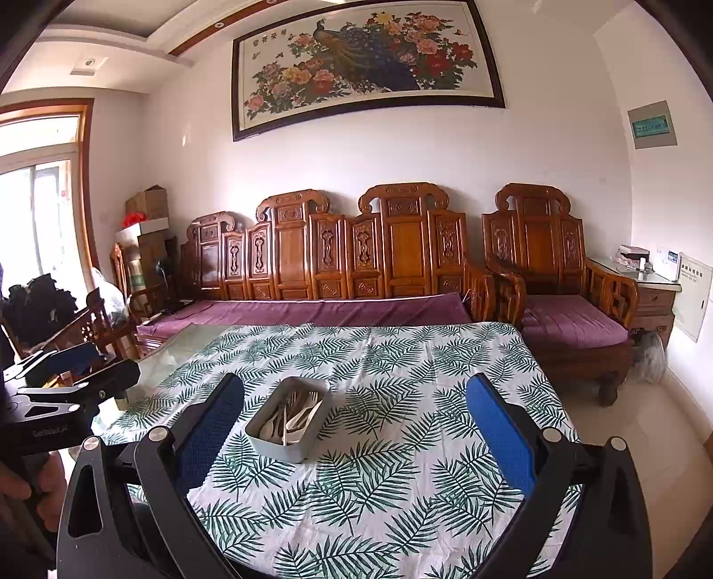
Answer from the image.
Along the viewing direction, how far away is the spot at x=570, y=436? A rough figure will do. 37 centimeters.
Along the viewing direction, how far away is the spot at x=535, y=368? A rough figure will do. 60 centimeters.
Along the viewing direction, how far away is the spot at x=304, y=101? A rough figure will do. 140 centimeters.
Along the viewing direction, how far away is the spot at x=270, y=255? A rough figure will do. 172 centimeters.
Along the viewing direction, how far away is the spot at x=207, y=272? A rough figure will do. 187 centimeters.
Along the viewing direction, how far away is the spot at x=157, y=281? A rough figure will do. 170 centimeters.
